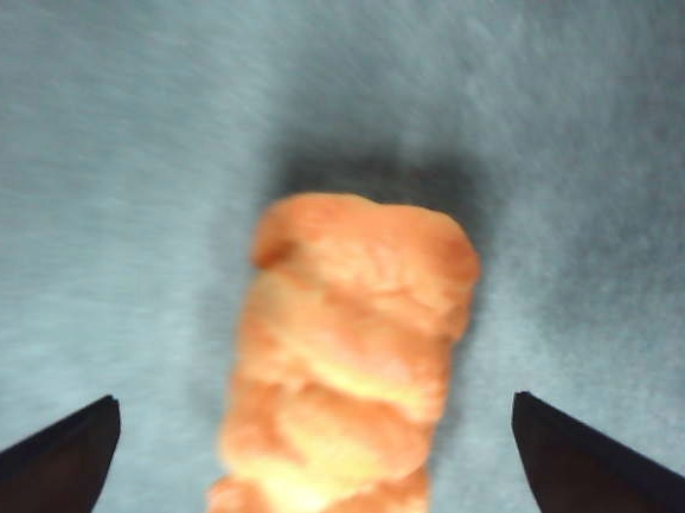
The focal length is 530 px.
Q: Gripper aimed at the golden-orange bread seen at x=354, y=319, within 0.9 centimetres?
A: no
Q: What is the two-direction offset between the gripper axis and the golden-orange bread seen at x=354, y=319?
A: 0.008 metres to the right, 0.020 metres up
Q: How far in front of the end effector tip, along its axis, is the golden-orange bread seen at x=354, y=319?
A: 0.006 metres
